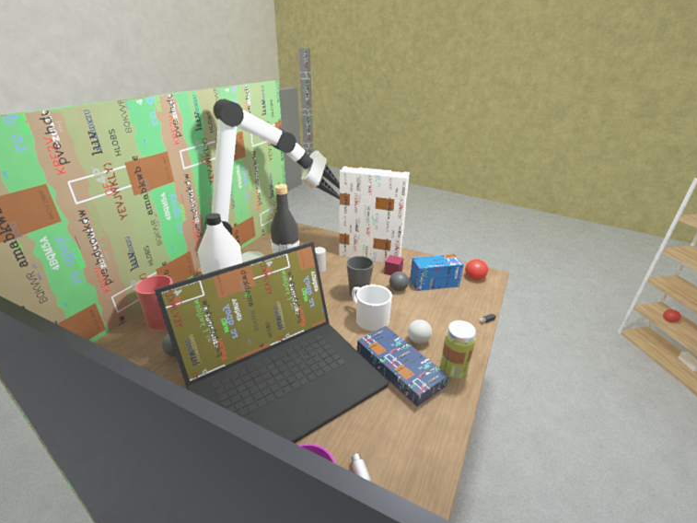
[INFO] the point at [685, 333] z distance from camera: 64 inches.
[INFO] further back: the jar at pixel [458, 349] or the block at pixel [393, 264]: The block.
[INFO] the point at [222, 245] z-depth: 31 inches.
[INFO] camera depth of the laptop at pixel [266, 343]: 34 inches.
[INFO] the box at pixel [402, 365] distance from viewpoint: 31 inches.
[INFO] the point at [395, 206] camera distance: 44 inches.
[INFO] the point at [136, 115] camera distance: 34 inches.
